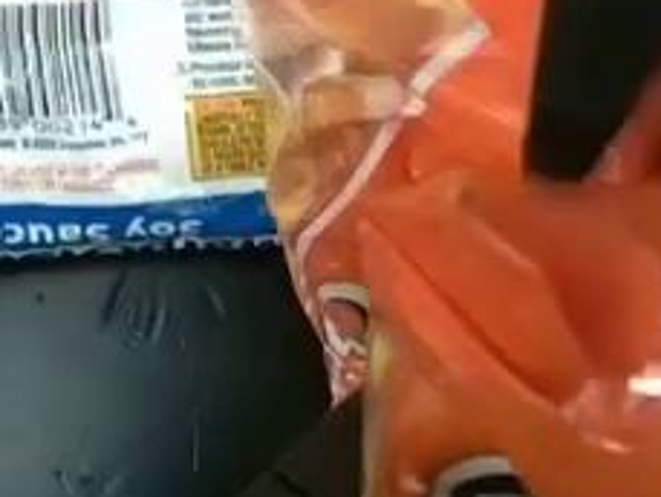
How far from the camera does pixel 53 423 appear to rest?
16.9 centimetres

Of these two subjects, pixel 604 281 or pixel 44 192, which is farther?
pixel 44 192

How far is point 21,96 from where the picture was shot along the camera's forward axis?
151 millimetres

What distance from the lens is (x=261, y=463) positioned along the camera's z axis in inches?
6.81

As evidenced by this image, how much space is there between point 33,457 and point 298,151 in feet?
0.34

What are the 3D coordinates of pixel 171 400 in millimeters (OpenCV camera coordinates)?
(-27, 27, 173)

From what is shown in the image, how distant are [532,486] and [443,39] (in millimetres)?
33

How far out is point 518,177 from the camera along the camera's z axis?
62mm

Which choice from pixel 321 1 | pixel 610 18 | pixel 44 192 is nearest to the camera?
pixel 610 18

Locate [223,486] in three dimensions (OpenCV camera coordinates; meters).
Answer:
(-0.018, 0.042, 0.171)

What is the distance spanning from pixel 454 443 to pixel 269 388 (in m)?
0.12

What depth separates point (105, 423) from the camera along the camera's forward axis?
170mm

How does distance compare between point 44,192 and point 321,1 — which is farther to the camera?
point 44,192

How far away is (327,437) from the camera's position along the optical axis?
8.4 cm

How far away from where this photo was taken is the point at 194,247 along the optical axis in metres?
0.18

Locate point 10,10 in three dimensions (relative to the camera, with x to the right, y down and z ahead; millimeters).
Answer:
(-48, -37, 151)

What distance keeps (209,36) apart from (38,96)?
2.8 centimetres

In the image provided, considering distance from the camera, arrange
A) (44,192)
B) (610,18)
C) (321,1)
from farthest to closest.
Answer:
(44,192) > (321,1) > (610,18)

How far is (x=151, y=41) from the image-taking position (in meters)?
0.15

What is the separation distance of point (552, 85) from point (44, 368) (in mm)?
135

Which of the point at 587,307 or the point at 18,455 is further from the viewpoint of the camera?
the point at 18,455

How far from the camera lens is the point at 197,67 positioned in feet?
0.51
